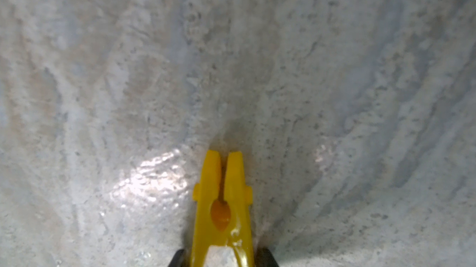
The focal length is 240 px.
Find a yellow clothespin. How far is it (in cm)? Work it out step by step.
Location: (222, 215)
Edges: (195, 223), (250, 226)
Size in the image = √((250 − 195)² + (226 − 223)²) = 55 px
Real size ≈ 1.8 cm
Depth = focal length × real size ÷ size in the image = 240 × 1.8 ÷ 55 = 7.9 cm
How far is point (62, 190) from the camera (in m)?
0.090
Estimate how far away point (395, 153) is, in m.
0.075
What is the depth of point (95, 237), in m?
0.099
